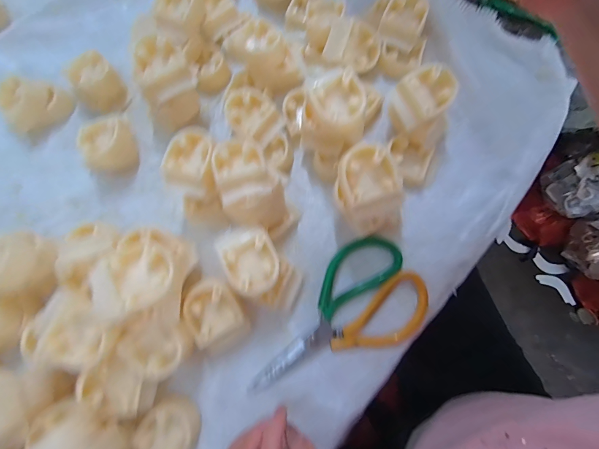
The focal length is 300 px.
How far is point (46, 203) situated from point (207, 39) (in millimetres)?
270

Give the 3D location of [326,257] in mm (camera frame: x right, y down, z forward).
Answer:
(30, 35, 319)

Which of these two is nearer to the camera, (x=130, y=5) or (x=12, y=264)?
(x=12, y=264)

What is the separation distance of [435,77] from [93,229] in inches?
14.28

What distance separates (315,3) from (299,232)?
10.63 inches

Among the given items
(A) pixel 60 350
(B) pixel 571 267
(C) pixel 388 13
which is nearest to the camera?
(A) pixel 60 350

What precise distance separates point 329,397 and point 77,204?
1.120 feet

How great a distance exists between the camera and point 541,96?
0.33 metres

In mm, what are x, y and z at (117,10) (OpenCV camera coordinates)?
(-239, -280, 390)

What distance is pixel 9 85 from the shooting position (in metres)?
0.33

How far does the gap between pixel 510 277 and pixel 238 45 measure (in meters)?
1.10

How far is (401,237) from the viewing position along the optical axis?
308 millimetres

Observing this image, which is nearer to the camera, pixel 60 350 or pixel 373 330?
pixel 60 350

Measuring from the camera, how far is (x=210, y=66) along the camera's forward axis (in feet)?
1.16

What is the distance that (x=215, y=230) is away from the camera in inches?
12.56

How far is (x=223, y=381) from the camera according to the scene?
285mm

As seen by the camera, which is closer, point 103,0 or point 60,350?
point 60,350

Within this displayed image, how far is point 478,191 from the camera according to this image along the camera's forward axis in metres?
0.33

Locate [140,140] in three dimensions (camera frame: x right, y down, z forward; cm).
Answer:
(-18.9, -10.0, 35.4)

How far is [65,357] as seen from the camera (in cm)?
23.9

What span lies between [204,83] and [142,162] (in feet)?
0.39

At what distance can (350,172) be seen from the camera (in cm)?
25.3

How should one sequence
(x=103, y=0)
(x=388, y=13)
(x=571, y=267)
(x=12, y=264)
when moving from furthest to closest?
(x=571, y=267), (x=103, y=0), (x=388, y=13), (x=12, y=264)
